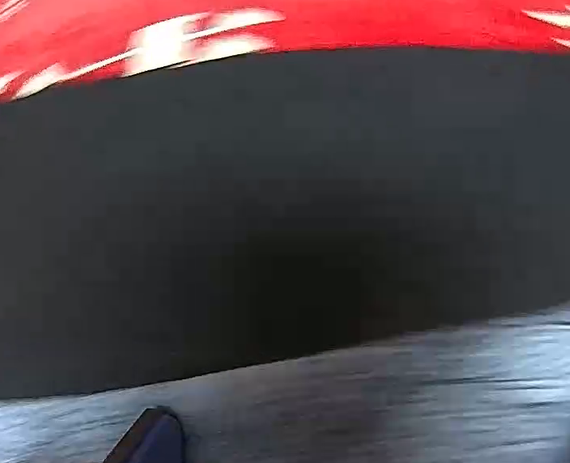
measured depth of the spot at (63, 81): 225 millimetres
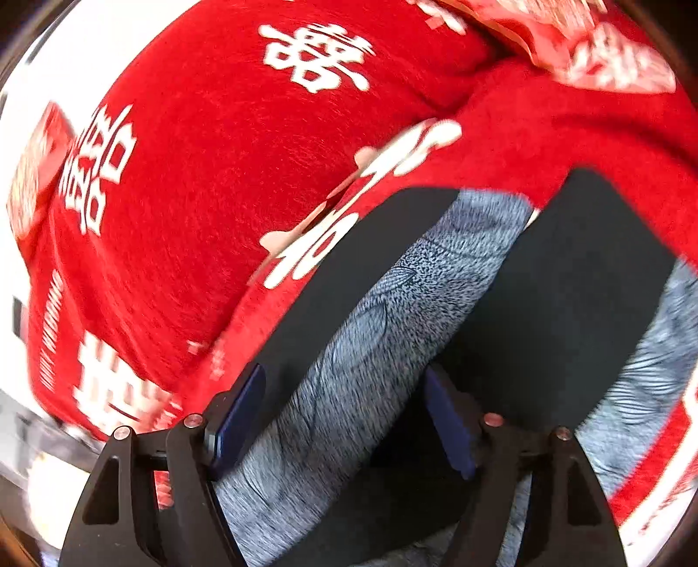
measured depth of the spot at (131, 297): 385 millimetres
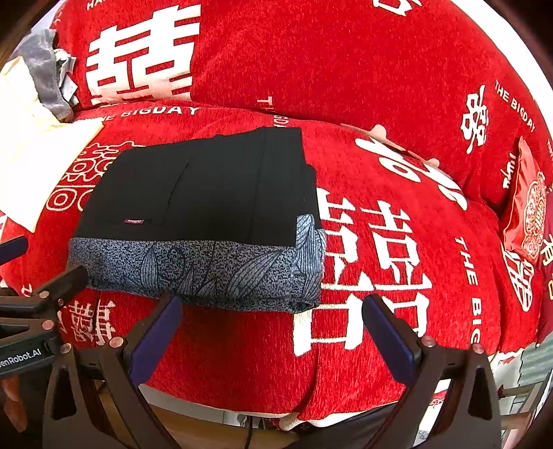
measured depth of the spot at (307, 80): 336 millimetres
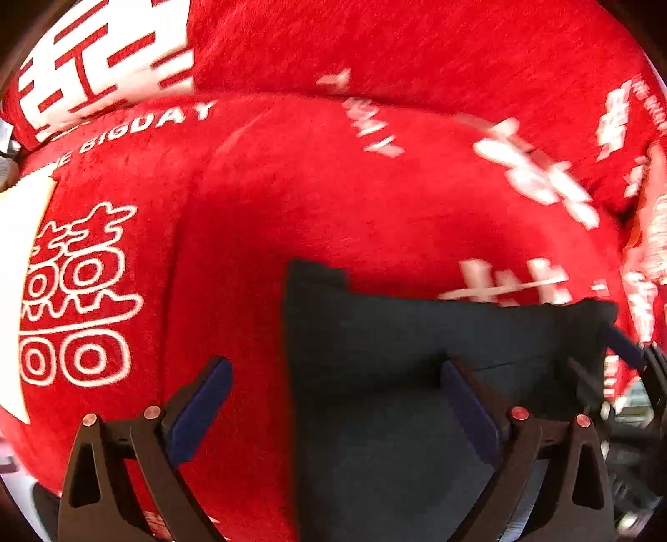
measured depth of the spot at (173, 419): 63 millimetres
